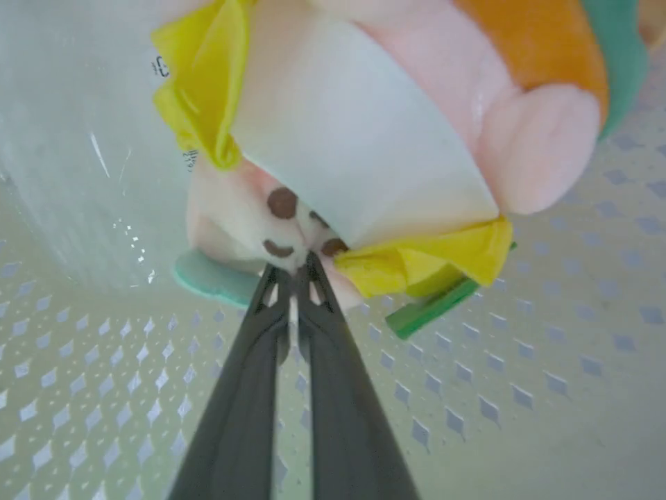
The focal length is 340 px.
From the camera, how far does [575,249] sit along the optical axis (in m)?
0.14

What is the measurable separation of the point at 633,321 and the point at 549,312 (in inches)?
1.00

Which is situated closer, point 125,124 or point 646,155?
point 646,155

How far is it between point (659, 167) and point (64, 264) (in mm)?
256

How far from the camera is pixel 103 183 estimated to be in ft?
0.51

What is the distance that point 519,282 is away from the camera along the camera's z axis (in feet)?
0.49

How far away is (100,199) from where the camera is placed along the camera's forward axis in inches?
6.25

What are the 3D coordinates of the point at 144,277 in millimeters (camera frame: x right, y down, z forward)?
(-103, 15, 177)

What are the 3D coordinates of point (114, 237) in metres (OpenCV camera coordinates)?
(-0.115, -0.007, 0.167)

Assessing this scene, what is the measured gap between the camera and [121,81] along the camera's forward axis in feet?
0.45

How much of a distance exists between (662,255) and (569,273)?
0.03 metres

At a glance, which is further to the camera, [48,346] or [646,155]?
[48,346]

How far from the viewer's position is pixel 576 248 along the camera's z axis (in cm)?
14.2

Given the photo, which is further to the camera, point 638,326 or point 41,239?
point 41,239

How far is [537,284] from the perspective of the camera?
147 millimetres

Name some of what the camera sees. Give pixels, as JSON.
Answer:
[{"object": "plush", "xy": [361, 139]}]

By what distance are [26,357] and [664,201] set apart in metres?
0.25

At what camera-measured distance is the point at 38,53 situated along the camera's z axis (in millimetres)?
130
